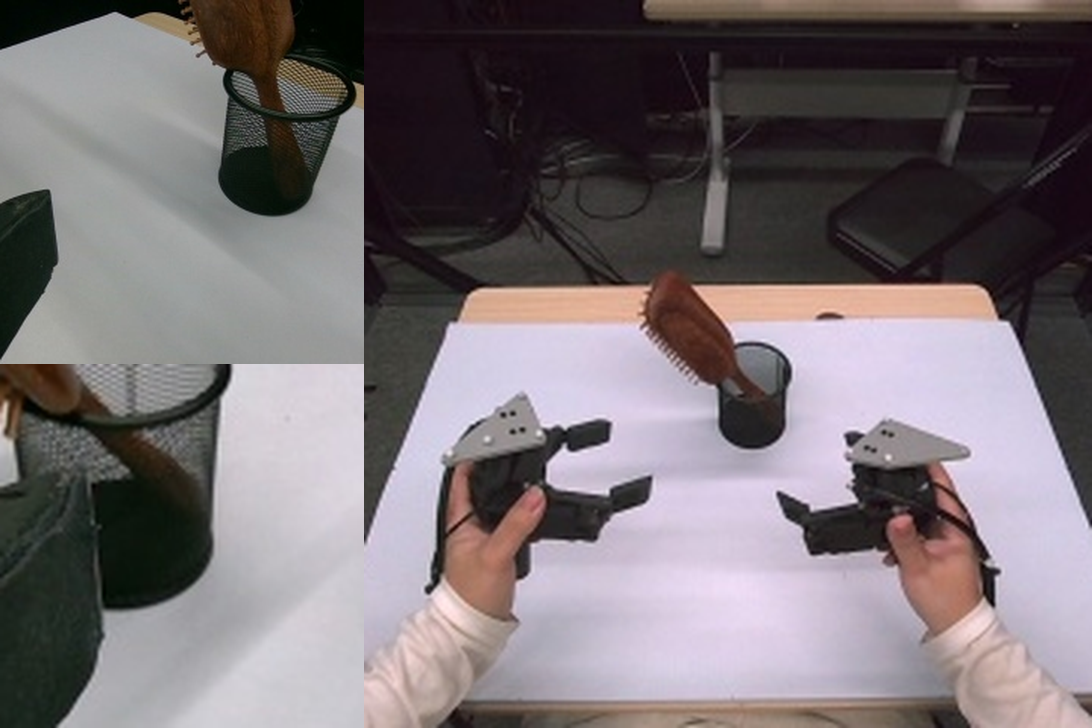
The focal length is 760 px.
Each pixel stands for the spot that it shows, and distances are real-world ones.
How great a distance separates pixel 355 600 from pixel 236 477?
0.10 meters

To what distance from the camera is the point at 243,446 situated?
42.9 cm

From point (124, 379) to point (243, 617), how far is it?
0.12 meters

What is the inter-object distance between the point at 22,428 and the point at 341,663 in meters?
0.16

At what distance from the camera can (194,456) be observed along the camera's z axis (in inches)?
11.73

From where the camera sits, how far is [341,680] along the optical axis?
0.31 m

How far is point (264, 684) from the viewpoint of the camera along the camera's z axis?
1.016 feet

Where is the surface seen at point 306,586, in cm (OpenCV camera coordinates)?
(5.8, 1.9, 34.9)

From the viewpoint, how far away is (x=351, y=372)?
1.620 feet

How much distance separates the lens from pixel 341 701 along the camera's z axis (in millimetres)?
303

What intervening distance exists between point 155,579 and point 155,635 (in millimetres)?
24

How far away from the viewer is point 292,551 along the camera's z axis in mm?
366

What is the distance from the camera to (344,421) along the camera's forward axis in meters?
0.45

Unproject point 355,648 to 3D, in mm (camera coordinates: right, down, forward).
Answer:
(75, 45, 323)

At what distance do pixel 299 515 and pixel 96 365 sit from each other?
0.12 m

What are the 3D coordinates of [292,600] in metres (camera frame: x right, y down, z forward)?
(0.050, 0.025, 0.343)

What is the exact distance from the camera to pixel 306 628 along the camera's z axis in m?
0.33
